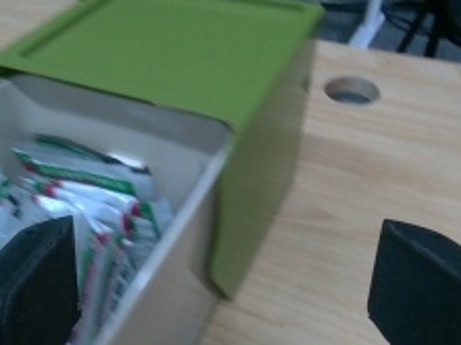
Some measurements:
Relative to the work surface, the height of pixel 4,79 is 5 inches.
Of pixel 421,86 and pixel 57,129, pixel 57,129 is higher.
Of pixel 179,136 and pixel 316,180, pixel 316,180 is lower.
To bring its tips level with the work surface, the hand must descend 6 inches.
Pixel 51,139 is 3 inches above the work surface.
